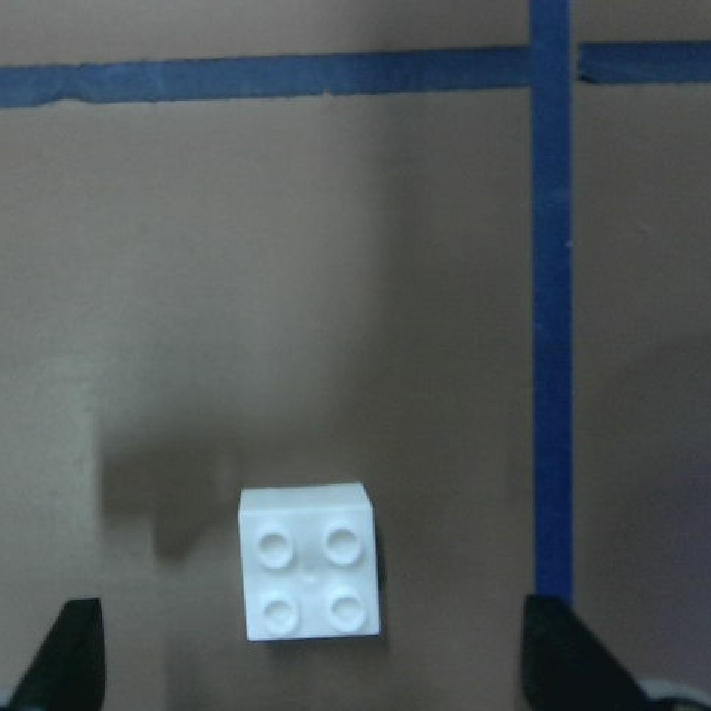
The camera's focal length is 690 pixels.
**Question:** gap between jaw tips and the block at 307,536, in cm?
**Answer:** 1.7

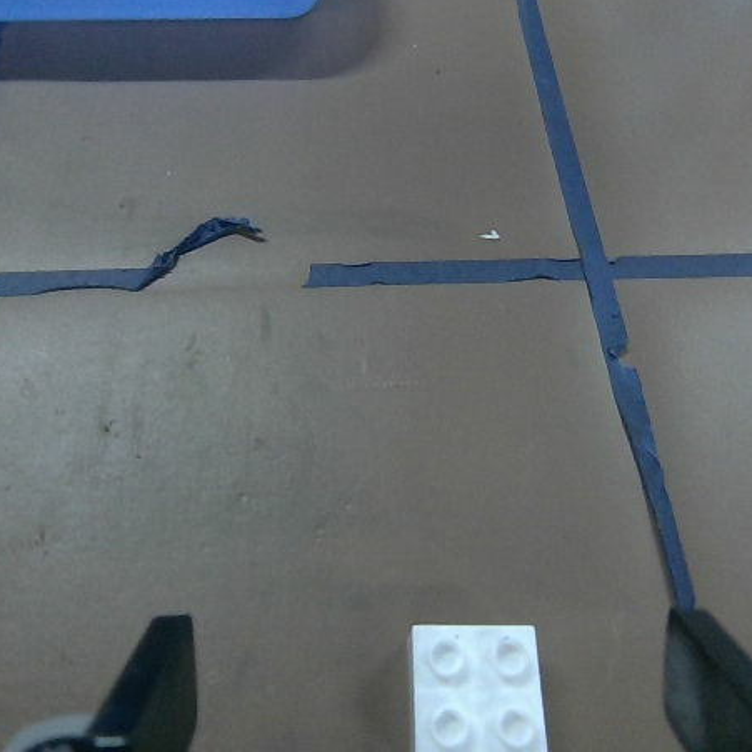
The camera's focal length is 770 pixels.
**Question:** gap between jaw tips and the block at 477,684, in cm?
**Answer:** 3.6

